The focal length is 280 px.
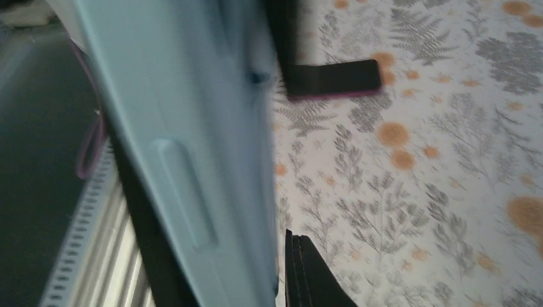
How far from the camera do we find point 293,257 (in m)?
0.076

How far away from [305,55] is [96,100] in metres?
0.420

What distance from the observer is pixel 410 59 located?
440 mm

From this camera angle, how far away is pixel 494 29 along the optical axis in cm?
43.6

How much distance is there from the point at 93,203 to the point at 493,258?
0.528 meters

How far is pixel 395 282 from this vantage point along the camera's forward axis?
29.4 cm

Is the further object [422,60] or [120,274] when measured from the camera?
[422,60]

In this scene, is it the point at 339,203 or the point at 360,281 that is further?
the point at 339,203

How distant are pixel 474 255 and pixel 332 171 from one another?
180 millimetres

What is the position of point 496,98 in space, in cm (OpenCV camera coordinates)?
(30.9, -8.0, 37.6)

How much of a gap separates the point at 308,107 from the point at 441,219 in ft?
0.777

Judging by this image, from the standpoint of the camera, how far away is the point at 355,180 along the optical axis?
1.178 feet

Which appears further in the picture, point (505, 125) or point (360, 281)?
point (505, 125)

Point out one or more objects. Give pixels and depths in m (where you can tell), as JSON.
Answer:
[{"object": "pale blue case", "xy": [186, 141]}, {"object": "black slab", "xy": [333, 78], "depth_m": 0.448}]

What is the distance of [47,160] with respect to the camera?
1.604 feet

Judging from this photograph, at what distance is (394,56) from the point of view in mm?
448

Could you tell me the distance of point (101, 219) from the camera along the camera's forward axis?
1.326 feet

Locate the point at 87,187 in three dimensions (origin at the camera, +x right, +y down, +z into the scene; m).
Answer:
(-0.299, 0.050, 0.440)
